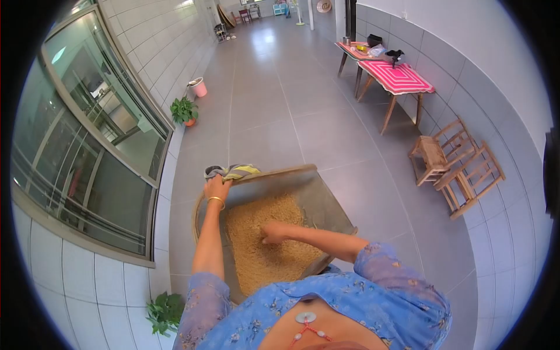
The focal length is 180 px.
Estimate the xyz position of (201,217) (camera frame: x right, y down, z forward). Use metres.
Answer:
(-0.285, 0.149, 0.562)

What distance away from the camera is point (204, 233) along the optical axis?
0.403 metres

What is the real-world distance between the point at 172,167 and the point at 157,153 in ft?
1.049

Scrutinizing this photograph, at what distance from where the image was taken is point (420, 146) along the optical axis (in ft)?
4.661

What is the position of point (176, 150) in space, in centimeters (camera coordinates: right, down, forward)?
(-144.4, -31.3, 208.3)

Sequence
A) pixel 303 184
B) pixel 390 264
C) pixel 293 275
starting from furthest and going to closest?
pixel 303 184, pixel 293 275, pixel 390 264

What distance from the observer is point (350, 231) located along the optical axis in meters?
0.545

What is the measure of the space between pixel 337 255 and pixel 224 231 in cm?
44.5

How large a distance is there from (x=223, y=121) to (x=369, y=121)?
75.27 inches

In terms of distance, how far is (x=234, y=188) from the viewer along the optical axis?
2.233 ft

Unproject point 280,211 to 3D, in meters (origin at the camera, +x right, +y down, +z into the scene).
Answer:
(-0.018, 0.148, 0.697)

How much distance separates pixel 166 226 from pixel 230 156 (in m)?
1.084

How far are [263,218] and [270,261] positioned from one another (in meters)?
0.172

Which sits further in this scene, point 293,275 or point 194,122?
point 194,122

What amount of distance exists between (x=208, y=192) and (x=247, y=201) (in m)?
0.208

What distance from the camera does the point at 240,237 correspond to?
26.24 inches

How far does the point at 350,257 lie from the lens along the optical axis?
14.50 inches

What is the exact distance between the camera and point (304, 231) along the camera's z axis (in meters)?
0.446

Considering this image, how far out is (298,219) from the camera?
66.5 cm

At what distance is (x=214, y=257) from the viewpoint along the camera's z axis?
36.0 centimetres

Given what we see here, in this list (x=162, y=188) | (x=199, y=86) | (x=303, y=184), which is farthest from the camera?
(x=199, y=86)

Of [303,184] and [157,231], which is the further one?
[157,231]
